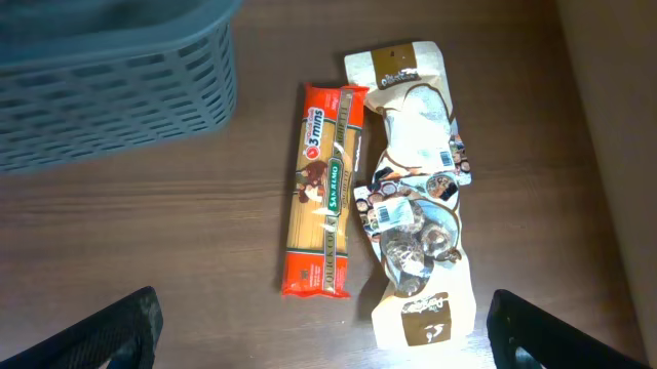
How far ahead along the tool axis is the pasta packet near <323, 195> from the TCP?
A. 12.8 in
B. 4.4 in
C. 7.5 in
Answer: A.
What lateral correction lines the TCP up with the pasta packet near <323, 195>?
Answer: left: 0.2 in
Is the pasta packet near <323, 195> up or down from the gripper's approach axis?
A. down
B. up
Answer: A.
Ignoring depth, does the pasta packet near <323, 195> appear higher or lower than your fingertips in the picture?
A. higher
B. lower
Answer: A.
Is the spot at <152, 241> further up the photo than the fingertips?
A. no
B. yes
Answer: B.
